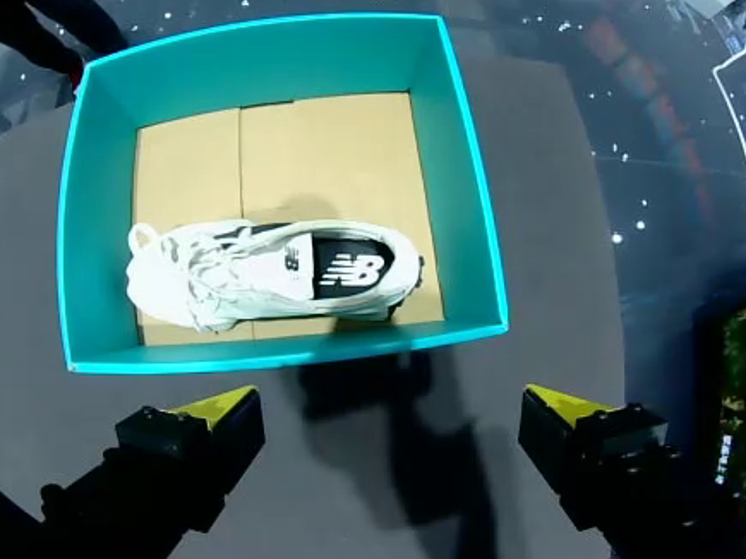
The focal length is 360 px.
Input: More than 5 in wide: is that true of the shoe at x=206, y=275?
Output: No
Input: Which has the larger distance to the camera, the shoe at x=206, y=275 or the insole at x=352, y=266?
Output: The insole
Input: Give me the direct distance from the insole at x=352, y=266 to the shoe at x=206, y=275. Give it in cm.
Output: ~13.4 cm
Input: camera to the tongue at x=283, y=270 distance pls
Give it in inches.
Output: ~11.0 in
